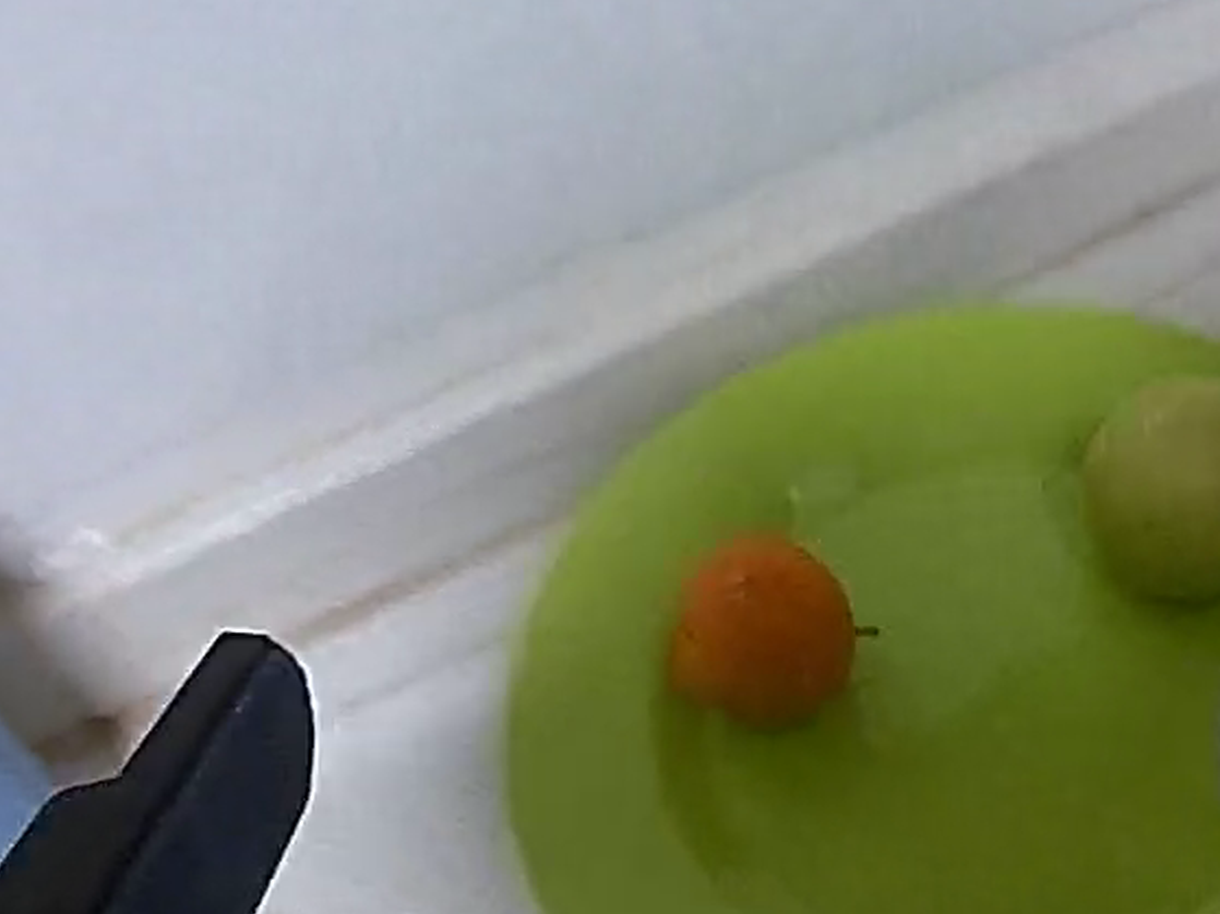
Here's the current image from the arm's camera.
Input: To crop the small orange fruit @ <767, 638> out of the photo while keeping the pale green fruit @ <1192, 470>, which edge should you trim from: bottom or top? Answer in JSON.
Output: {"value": "bottom"}
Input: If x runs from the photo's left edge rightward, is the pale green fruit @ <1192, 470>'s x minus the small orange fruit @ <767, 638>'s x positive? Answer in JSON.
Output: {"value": "yes"}
